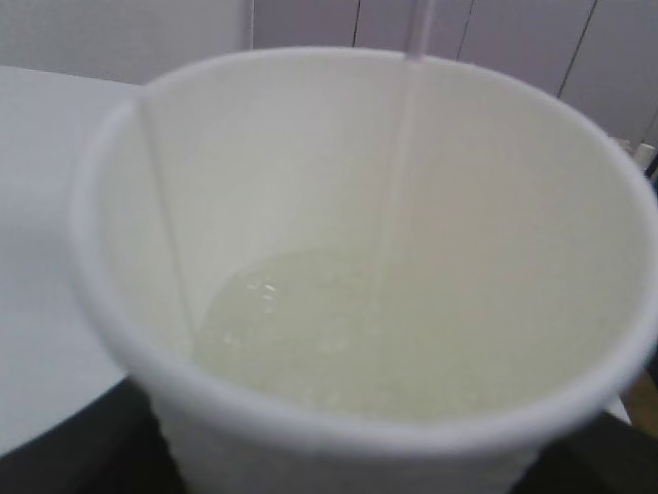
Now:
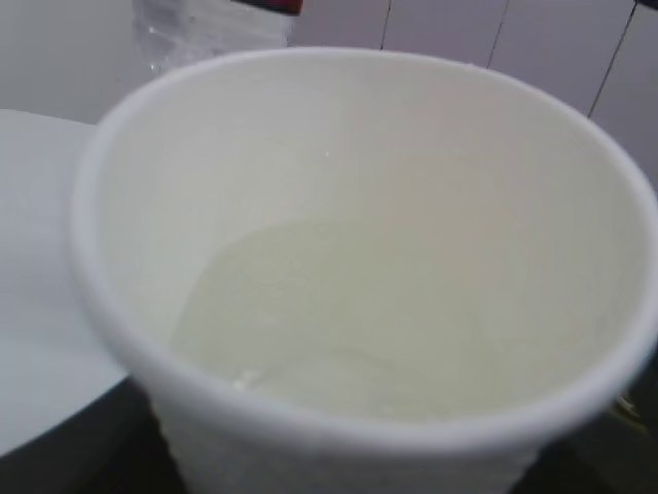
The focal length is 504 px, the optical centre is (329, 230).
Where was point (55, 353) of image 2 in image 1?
[29, 306]
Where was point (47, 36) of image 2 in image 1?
out of view
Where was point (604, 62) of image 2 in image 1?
out of view
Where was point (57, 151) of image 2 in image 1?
[20, 102]
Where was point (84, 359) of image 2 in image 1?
[60, 310]
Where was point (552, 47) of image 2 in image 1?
out of view
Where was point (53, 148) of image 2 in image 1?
[16, 99]
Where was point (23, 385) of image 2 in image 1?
out of view
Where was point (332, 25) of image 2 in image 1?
out of view
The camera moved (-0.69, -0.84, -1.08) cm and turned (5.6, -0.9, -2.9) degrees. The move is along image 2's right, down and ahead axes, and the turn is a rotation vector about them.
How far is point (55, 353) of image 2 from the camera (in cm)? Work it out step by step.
Match in image 1: (29, 306)
Lens distortion: small
With the camera's turn undone = (29, 306) rotated by (-5.6, 0.9, 2.9) degrees = (30, 341)
Parallax in x = 30 - 55 = -25 px
Pixels from centre = 30 - 329 = -299 px
Depth = (focal length × move right - pixels from centre × move ahead) / parallax = (504 × (-0.69) - (-299) × (-1.08)) / (-25) = (-347.76 - 322.92) / (-25) = -670.68 / (-25) = 26.8 cm
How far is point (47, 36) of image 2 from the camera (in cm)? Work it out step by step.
Match in image 1: out of view, so can't triangulate
Estimated depth ≈ 61.2 cm
